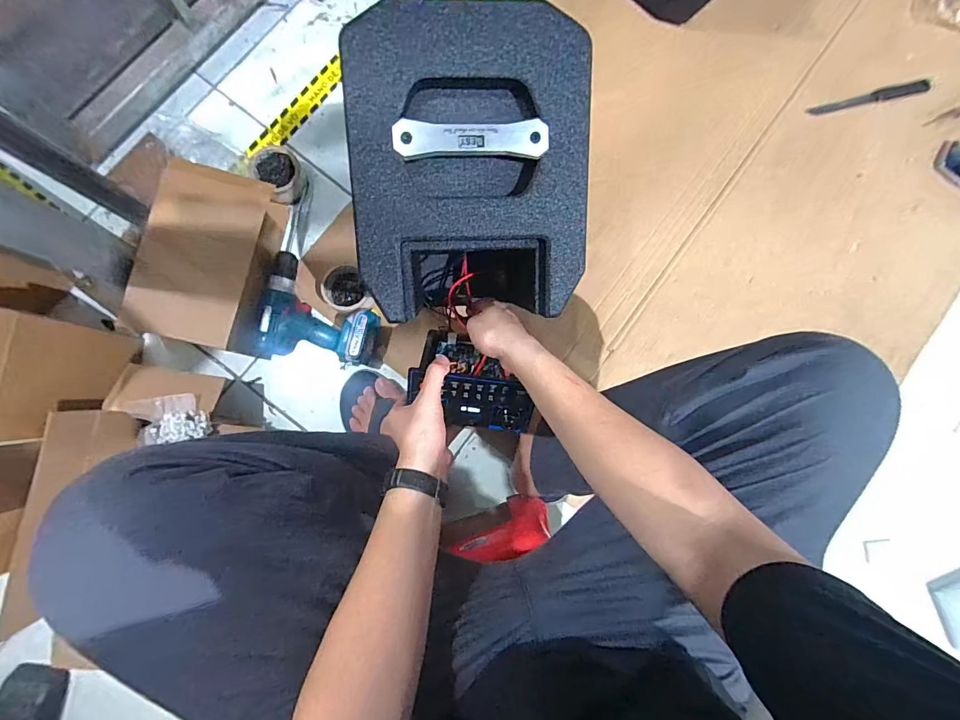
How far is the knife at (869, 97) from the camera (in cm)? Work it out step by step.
Opposite edges: (805, 111), (931, 85)
Physical size across the line of sight ≈ 27.7 cm
Apparent size = √((931 - 805)² + (111 - 85)²) = 129 px
Focal length ≈ 420 px
Distance from the camera = focal length · physical size / apparent size = 420 · 27.7 / 129 = 90.2 cm
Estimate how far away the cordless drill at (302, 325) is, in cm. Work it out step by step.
Opposite edges: (258, 326), (382, 326)
Physical size across the line of sight ≈ 22.4 cm
Apparent size = 382 - 258 = 124 px
Distance from the camera = focal length · physical size / apparent size = 420 · 22.4 / 124 = 75.9 cm
